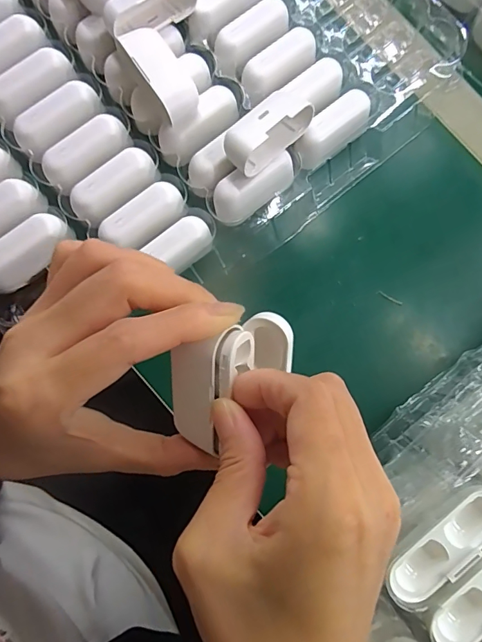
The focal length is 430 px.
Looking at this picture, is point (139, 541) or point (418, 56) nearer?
point (418, 56)

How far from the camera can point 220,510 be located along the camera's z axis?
14.6 centimetres

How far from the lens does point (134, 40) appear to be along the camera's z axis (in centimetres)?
29.3

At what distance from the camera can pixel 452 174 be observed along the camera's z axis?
0.348 meters

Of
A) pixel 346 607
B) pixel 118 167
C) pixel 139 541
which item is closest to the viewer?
pixel 346 607

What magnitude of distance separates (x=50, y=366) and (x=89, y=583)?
250 mm

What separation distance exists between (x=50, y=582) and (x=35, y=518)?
0.178 ft

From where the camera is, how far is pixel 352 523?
0.383 feet

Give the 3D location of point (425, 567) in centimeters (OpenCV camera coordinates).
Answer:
(9.0, 12.0, 19.3)

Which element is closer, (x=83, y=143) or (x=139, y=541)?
(x=83, y=143)

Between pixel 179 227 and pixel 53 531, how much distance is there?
26.6 cm

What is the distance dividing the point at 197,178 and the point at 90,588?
12.38 inches

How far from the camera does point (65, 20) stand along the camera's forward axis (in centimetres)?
32.1

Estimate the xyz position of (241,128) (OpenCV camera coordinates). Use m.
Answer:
(0.002, -0.122, 0.281)

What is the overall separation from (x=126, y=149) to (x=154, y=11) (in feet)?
0.315

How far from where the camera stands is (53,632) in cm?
28.5

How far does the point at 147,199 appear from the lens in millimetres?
295

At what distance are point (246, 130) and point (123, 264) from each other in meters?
0.153

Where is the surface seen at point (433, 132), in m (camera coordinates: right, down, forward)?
(0.153, -0.148, 0.332)

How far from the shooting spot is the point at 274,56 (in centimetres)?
31.1

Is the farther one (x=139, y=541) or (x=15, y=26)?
(x=139, y=541)

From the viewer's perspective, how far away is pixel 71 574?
331mm

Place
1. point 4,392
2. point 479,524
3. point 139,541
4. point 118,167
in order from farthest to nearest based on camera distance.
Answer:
point 139,541 → point 118,167 → point 479,524 → point 4,392
